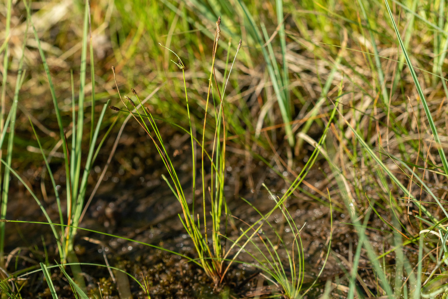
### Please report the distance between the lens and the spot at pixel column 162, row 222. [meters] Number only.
0.391

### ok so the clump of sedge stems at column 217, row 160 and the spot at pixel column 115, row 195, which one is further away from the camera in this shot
spot at pixel column 115, row 195

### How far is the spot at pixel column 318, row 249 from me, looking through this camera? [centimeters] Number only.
34.0

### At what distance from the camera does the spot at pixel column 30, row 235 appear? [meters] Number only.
0.393

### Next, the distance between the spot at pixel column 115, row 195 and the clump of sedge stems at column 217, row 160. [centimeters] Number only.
15.2

